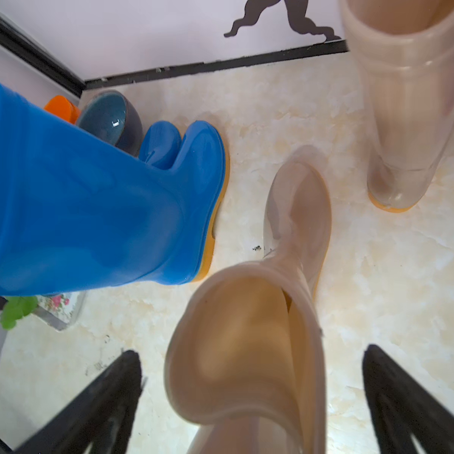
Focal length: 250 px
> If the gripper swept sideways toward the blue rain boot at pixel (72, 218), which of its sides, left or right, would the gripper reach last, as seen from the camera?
left
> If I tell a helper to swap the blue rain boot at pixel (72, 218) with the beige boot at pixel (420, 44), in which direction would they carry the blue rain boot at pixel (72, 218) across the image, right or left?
right
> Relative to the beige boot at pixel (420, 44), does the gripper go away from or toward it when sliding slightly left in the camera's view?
away from
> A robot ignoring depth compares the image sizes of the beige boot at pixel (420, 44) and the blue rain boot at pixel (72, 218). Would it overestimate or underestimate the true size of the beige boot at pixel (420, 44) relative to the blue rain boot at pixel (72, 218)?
overestimate
